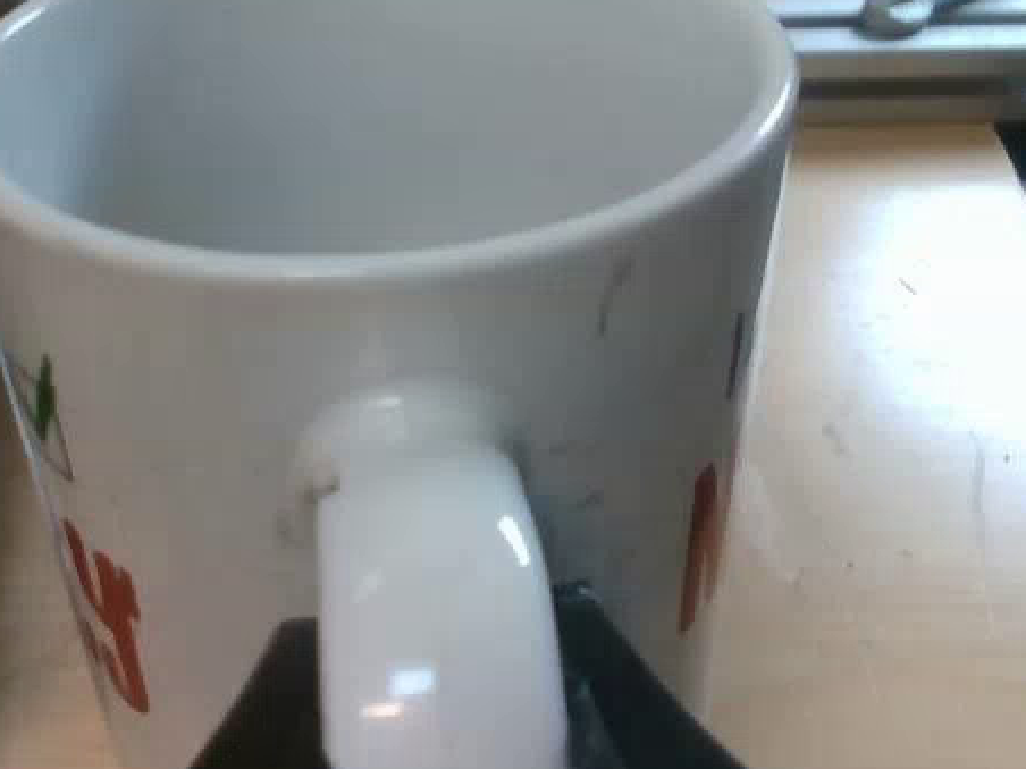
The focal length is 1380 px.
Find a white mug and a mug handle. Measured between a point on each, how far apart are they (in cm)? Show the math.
White mug: at (373, 218), depth ≈ 18.2 cm
Mug handle: at (443, 713), depth ≈ 8.7 cm
Difference in the image plane ≈ 4.3 cm
Depth difference = 18.2 - 8.7 = 9.5 cm
Total distance = sqrt(difference in the image plane^2 + depth difference^2) = sqrt(4.3^2 + 9.5^2) = 10.4 cm
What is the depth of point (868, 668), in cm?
31.7
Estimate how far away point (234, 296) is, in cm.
10.9
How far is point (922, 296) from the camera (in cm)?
39.5
